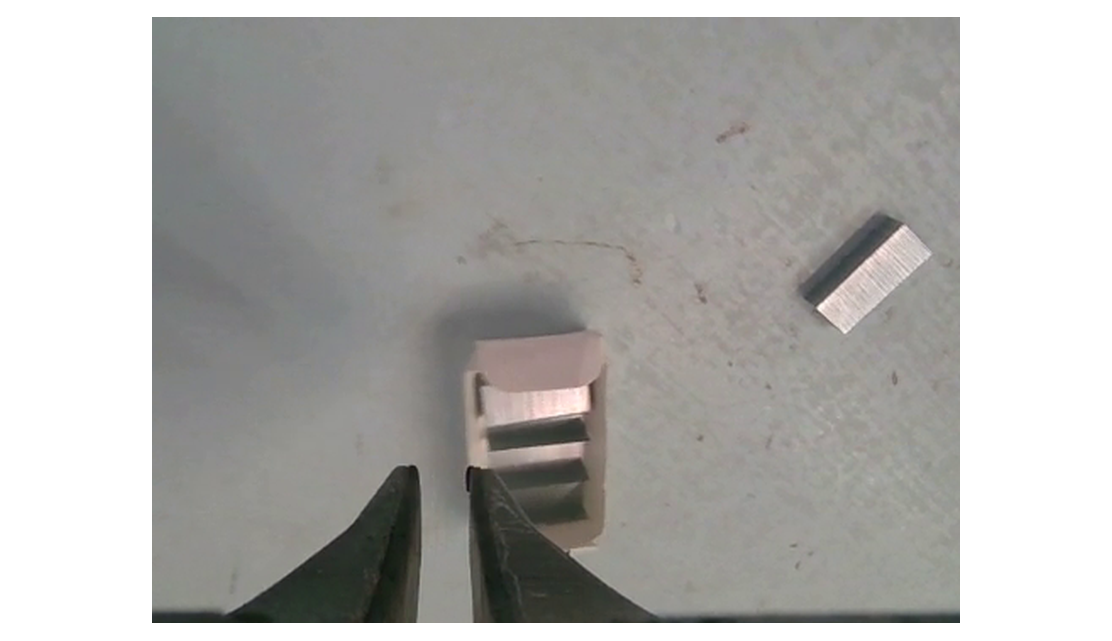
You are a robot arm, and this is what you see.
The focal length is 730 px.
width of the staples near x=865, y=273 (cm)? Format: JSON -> {"result_cm": 1.6}
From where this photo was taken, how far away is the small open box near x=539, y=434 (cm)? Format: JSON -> {"result_cm": 18.8}
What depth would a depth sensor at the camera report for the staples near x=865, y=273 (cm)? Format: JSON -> {"result_cm": 17.2}
